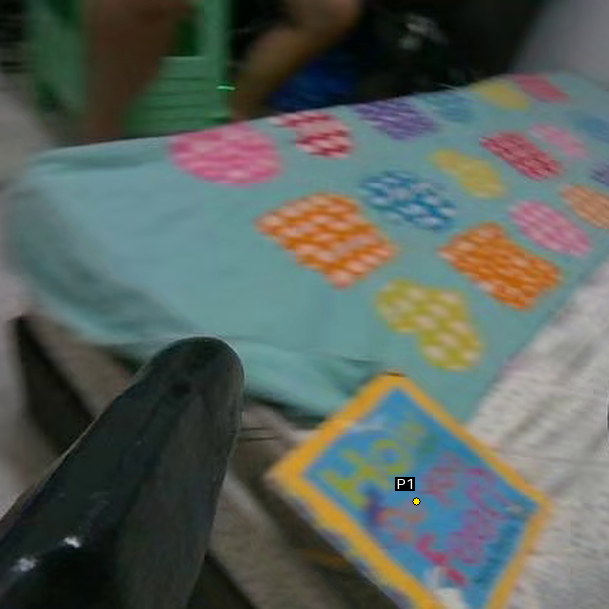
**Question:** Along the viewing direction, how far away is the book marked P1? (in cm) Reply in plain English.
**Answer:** The depth at the book marked P1 is 44.0 centimeters.

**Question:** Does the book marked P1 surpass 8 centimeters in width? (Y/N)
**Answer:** Y

